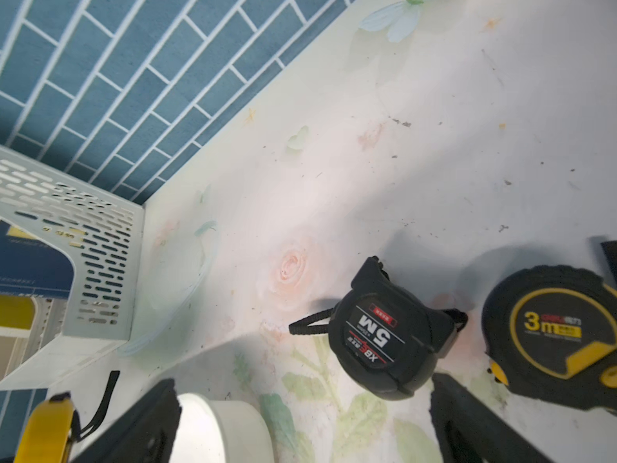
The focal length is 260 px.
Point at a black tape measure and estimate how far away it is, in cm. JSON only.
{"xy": [388, 336], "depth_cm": 16.1}
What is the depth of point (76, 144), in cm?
47.5
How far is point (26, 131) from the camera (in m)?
0.439
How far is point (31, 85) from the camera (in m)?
0.390
